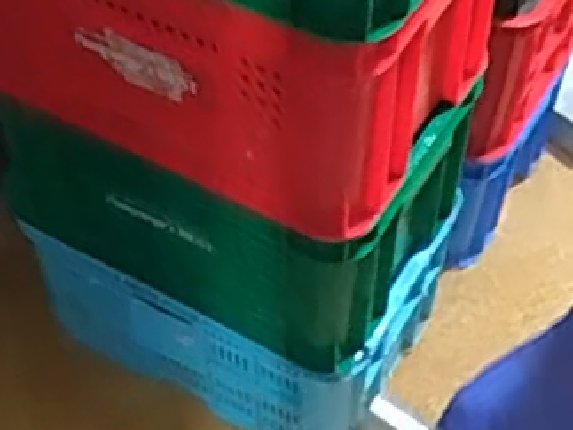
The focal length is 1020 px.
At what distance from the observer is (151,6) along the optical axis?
0.914m

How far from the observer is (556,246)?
157.8 cm

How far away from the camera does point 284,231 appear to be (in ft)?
3.354

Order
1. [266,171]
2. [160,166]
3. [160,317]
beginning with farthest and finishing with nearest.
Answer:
[160,317] → [160,166] → [266,171]

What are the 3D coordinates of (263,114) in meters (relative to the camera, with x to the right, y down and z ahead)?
(-0.021, -0.091, 0.925)

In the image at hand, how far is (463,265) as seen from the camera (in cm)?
158.5

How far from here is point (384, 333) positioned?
1.251m

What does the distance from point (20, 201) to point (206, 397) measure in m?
0.365

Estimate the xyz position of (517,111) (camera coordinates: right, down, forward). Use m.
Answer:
(0.322, -0.145, 1.407)

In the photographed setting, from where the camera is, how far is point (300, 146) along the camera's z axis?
93.0 cm

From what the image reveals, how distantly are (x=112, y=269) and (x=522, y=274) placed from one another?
2.095 feet

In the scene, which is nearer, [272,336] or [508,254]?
[272,336]

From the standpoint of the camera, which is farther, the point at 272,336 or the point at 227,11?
the point at 272,336

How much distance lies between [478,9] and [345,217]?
0.896 ft

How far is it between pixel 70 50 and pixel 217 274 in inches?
12.55

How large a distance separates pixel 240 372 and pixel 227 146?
434mm

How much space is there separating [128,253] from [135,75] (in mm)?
307

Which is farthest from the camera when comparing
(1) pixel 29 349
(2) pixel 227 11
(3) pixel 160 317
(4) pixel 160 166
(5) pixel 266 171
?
(1) pixel 29 349

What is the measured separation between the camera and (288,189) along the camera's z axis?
96.2 centimetres

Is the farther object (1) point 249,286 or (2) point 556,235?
(2) point 556,235

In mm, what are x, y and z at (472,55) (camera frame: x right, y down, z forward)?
(206, -176, 1114)

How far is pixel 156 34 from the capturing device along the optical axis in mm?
946

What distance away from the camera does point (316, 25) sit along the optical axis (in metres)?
0.794
